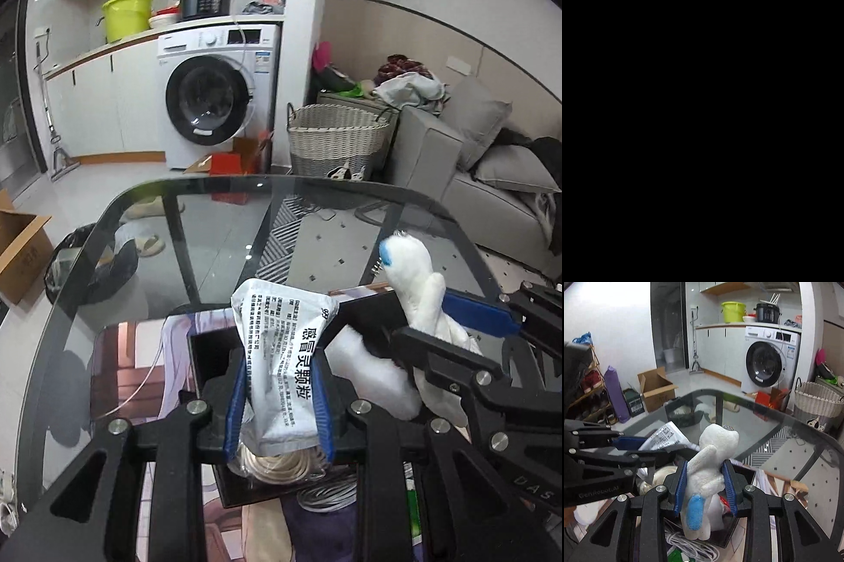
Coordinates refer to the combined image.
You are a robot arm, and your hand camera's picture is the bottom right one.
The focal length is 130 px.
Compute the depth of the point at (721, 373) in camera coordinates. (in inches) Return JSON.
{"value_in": 75.2}

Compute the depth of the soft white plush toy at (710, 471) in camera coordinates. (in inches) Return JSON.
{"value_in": 4.2}

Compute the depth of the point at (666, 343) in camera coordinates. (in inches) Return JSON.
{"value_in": 76.5}

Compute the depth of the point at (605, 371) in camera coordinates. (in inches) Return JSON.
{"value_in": 41.9}

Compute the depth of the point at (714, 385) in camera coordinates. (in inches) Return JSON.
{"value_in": 69.2}

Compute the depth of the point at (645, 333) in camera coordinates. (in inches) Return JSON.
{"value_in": 43.8}

